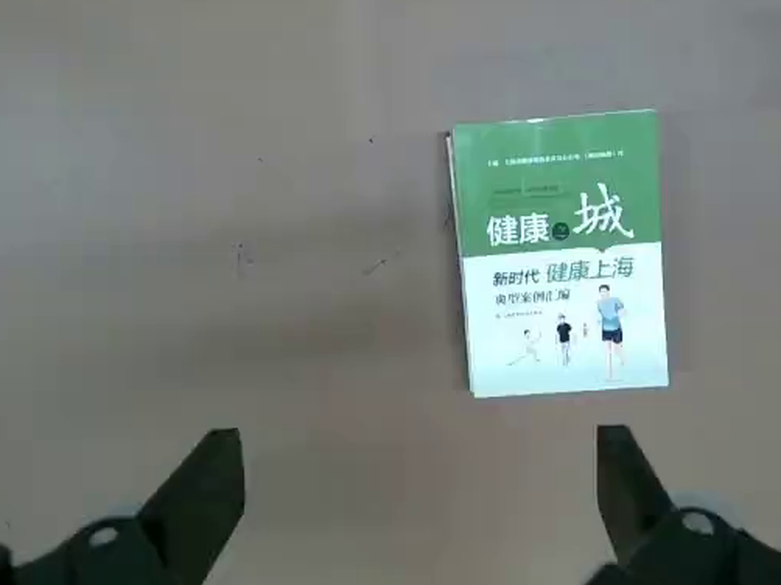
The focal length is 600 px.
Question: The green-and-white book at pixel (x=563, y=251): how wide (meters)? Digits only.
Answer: 0.176

